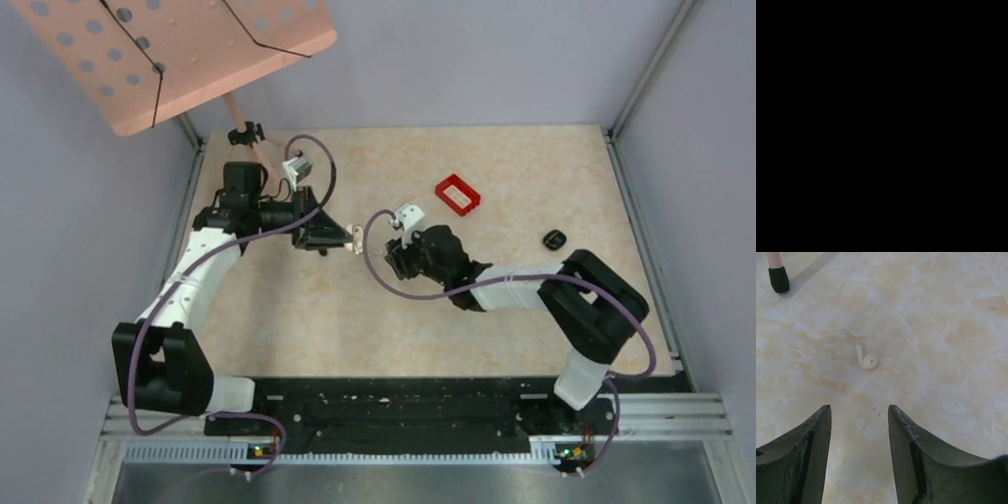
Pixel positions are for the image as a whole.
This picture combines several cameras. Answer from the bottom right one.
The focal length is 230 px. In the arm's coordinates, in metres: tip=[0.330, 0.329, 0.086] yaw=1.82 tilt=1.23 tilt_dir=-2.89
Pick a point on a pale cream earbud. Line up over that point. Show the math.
Pale cream earbud: pixel (867, 359)
Spot straight below the gripper: (861, 427)
Error right in the image ≈ 0.005 m
Error up in the image ≈ 0.067 m
Image right, in the arm's axes = (cos(yaw), sin(yaw)) = (cos(1.82), sin(1.82)) = (-0.247, 0.969)
Image up, in the arm's axes = (-sin(yaw), cos(yaw)) = (-0.969, -0.247)
Move = error right * image right + error up * image up = 0.005 * (-0.247, 0.969) + 0.067 * (-0.969, -0.247) = (-0.066, -0.012) m
Goal = tip + move = (0.330, 0.329) + (-0.066, -0.012) = (0.264, 0.317) m
Length of the move = sqrt((-0.066)^2 + (-0.012)^2) = 0.067 m
Lined up before moving (within 0.02 m)? 0.067 >= 0.02, so no
